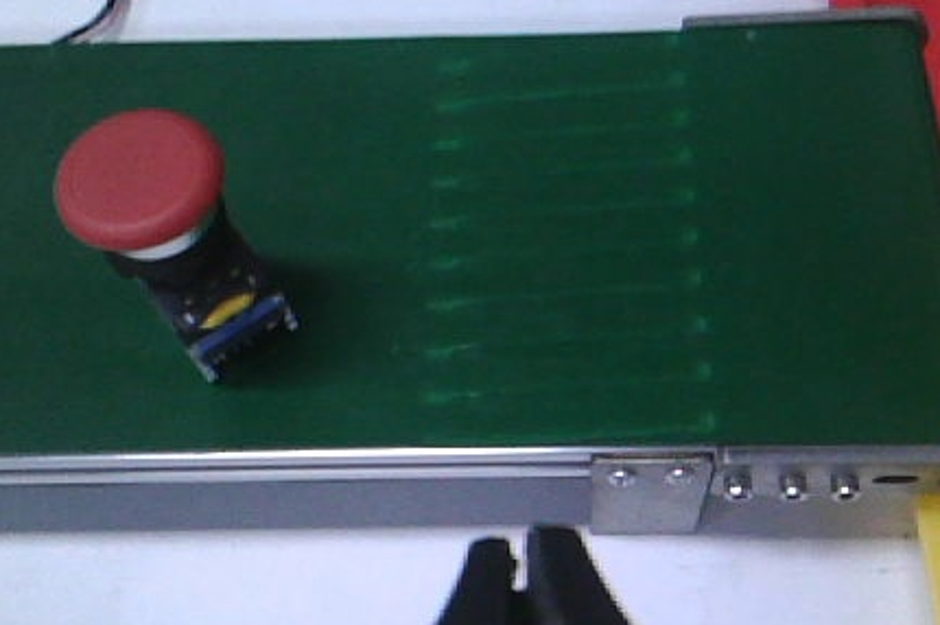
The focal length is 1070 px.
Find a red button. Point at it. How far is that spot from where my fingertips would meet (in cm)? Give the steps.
Where the fingertips would meet: pixel (543, 619), depth ~ 11.7 cm
Red button: pixel (141, 175), depth ~ 25.1 cm
Ahead = object depth - fingertip depth = 25.1 - 11.7 = 13.4 cm
Right of the fingertips ~ -9.0 cm
Down from the fingertips ~ -6.6 cm
Distance = sqrt(ahead**2 + right**2 + down**2) = sqrt(13.4**2 + (-9.0)**2 + (-6.6)**2) = 17.4 cm
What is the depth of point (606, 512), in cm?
32.3
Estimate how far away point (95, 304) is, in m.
0.315
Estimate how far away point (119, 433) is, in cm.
29.6
